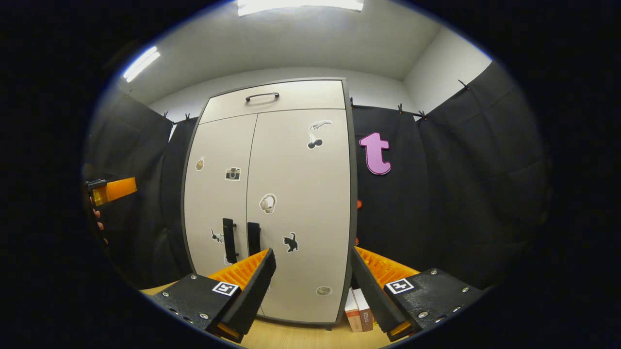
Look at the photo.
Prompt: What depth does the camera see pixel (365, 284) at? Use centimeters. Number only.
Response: 8.5

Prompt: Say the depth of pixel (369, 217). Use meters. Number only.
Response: 0.798

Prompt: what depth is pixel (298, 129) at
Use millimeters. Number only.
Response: 440

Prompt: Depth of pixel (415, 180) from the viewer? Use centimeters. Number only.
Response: 81.4

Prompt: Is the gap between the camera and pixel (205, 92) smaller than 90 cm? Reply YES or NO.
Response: NO

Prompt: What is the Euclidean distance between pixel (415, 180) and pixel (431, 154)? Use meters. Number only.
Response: 0.227

